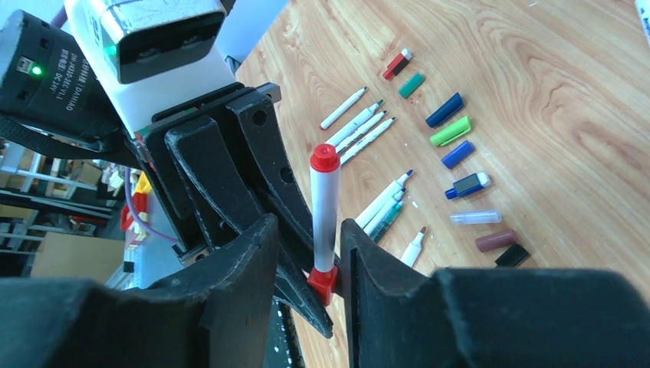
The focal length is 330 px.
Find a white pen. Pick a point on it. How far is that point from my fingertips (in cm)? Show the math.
Where the fingertips would meet: pixel (308, 222), depth ≈ 14.9 cm
White pen: pixel (352, 99), depth ≈ 43.6 cm
Forward = object depth - fingertip depth = 43.6 - 14.9 = 28.7 cm
Right of the fingertips ≈ 4.7 cm
Down from the fingertips ≈ -12.8 cm
Distance = √(forward² + right² + down²) = √(28.7² + 4.7² + (-12.8)²) = 31.8 cm
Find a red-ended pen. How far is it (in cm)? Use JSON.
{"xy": [326, 160], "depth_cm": 10.1}
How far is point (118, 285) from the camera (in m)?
0.865
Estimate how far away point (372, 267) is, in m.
0.086
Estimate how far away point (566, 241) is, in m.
0.244
